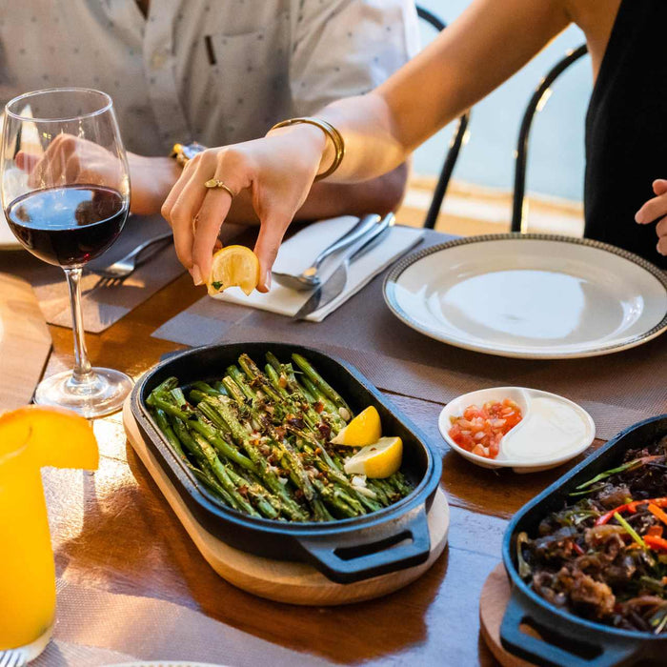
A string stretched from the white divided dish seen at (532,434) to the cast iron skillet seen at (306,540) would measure 0.22 m.
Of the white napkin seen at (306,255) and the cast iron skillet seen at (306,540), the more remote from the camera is the white napkin.
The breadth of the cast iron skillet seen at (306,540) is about 0.13 m.
